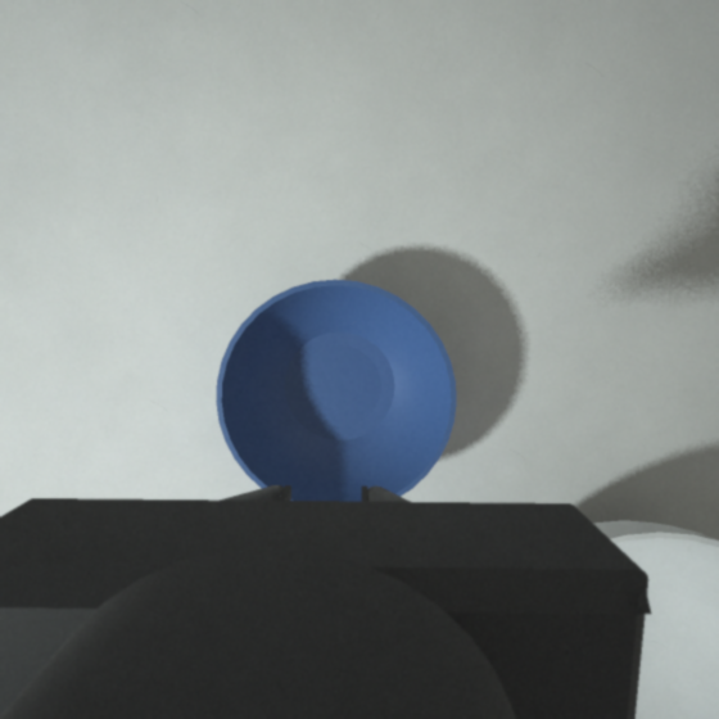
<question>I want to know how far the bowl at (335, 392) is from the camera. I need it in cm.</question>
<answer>about 27.3 centimetres</answer>
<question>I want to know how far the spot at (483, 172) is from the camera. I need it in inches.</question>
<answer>about 10.2 inches</answer>
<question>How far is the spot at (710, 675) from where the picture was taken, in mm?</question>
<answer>about 275 millimetres</answer>
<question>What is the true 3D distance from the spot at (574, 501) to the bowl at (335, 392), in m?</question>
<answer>about 0.173 metres</answer>
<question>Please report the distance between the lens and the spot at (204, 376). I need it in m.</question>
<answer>about 0.276 metres</answer>
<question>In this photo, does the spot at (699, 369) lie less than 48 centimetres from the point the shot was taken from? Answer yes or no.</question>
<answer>yes</answer>
